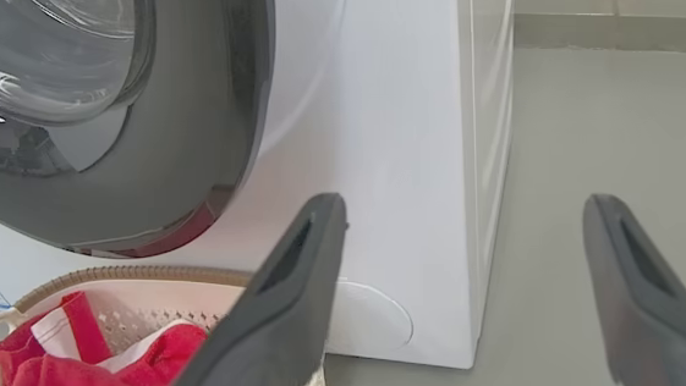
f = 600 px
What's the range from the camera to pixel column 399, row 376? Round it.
Maybe 63 cm.
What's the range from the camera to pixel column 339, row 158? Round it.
Maybe 46 cm.
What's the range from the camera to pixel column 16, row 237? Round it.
Maybe 66 cm.
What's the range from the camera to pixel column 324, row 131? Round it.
Maybe 45 cm.
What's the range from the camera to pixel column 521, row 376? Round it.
Maybe 60 cm.
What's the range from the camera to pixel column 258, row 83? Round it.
Maybe 32 cm.
